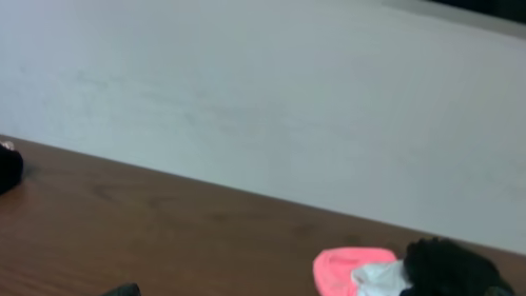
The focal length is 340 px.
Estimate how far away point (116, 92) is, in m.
0.589
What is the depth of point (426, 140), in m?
0.581
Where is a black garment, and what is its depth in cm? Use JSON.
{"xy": [453, 275], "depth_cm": 39.8}
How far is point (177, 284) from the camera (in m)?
0.412
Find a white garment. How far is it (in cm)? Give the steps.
Pixel: (381, 280)
Edges: (357, 293), (410, 286)
Size in the image = √((410 − 357)² + (293 − 286)²) = 53 px
Real size ≈ 6.7 cm
Distance from the camera = focal length × real size ÷ size in the image = 340 × 6.7 ÷ 53 = 43.0 cm
